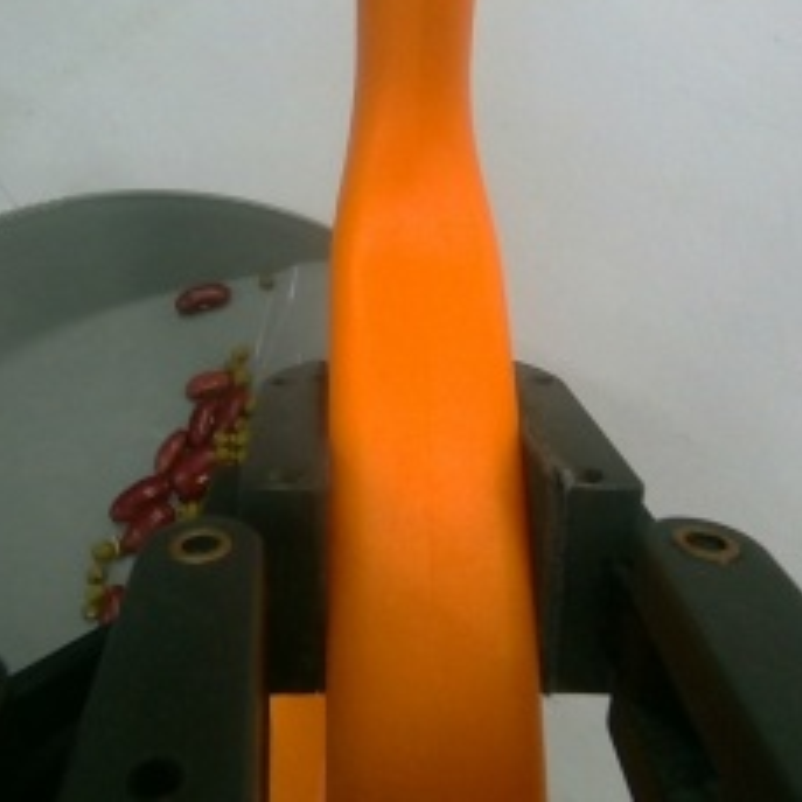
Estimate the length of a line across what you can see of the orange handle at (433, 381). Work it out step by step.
Actual size ≈ 2.1 cm
Opposite edges: (330, 381), (513, 381)
Size in the image = 513 - 330 = 183 px
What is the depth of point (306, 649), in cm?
7.9
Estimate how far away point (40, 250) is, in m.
0.213
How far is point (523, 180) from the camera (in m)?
0.240
